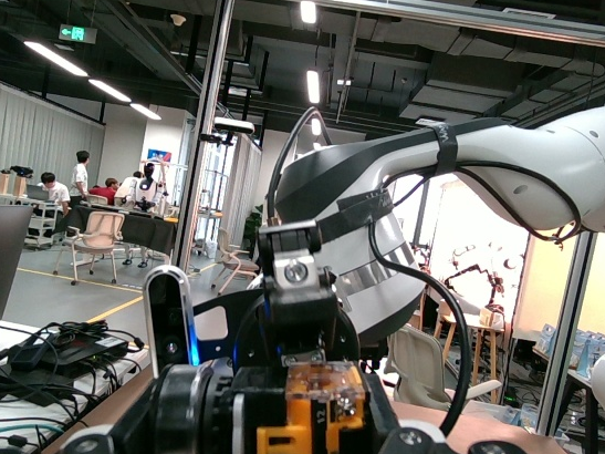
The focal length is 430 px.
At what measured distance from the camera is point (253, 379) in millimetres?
133

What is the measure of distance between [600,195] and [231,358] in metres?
0.402

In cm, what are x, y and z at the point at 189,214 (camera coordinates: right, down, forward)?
(-34.2, -3.8, 129.3)

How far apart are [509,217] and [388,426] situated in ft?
1.329

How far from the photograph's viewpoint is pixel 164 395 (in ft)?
0.420

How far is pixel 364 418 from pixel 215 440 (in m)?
0.044

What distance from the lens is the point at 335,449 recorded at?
4.73 inches

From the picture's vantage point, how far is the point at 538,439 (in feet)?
4.178

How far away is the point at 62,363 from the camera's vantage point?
1.052 meters

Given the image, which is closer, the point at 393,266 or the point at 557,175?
the point at 393,266

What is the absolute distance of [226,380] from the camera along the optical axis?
134 millimetres

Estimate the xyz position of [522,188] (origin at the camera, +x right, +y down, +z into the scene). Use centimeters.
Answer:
(21.9, -3.8, 42.9)

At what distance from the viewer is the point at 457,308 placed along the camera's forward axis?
1.015ft

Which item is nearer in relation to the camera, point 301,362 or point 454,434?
point 301,362

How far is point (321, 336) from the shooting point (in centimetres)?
17.2

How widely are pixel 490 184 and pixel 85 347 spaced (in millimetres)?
1163

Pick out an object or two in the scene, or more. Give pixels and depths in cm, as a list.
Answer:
- switch (319, 426): 12.0 cm

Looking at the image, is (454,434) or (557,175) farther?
(454,434)
